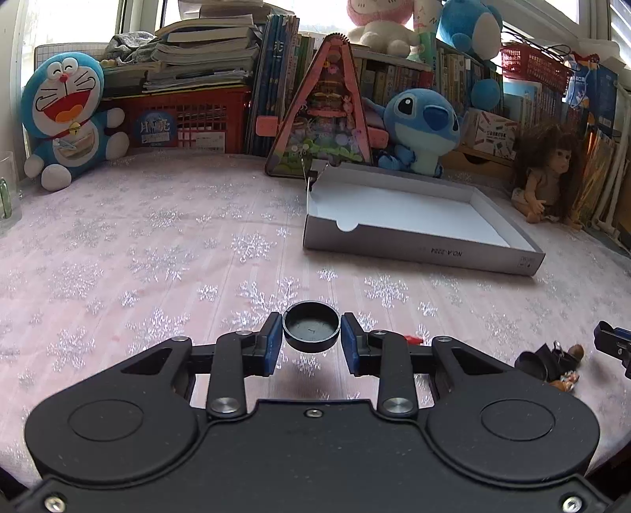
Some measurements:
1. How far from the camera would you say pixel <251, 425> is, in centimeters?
5.4
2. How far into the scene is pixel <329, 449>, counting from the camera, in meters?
0.048
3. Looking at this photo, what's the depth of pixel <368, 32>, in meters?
0.498
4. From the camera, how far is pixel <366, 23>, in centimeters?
52.9
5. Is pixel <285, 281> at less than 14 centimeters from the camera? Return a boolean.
false
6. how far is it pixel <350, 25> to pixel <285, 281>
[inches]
25.9
